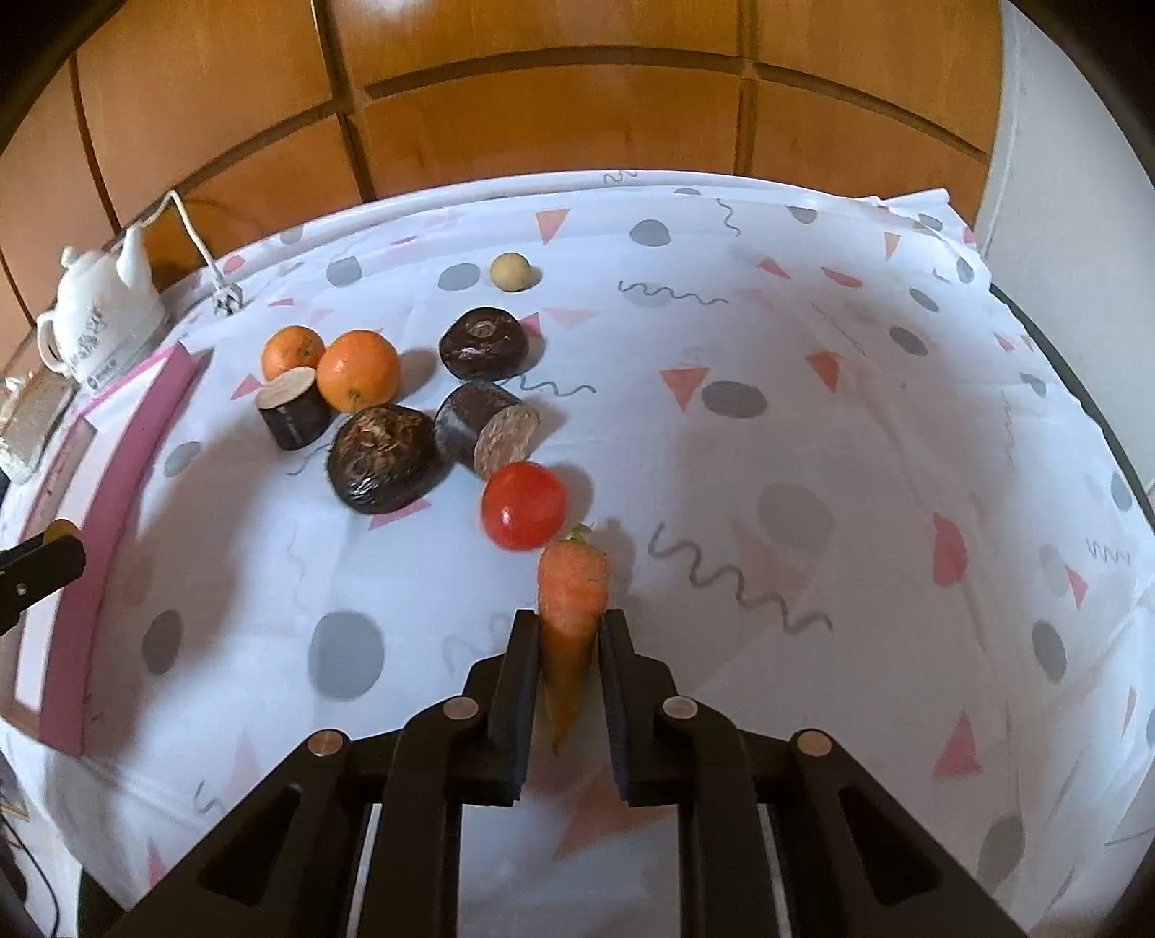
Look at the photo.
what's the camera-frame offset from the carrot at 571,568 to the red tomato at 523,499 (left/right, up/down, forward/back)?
Left by 15 millimetres; up by 19 millimetres; forward by 20 millimetres.
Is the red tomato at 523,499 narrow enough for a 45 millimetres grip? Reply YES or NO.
YES.
